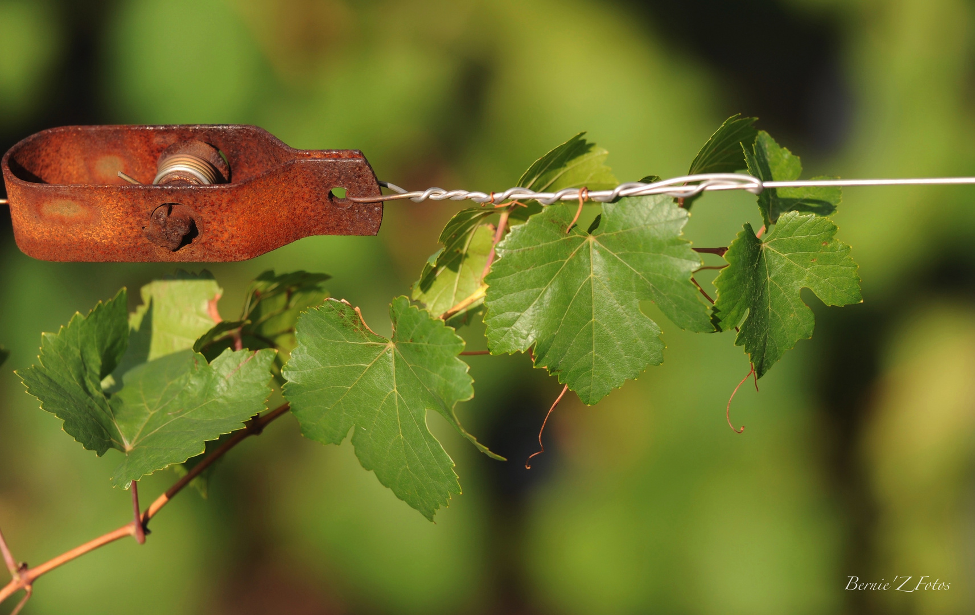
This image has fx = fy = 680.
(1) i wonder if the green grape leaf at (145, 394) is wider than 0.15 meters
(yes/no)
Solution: No
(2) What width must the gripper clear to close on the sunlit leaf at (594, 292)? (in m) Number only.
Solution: 0.058
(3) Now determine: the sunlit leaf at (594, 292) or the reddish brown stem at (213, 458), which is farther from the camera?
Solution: reddish brown stem
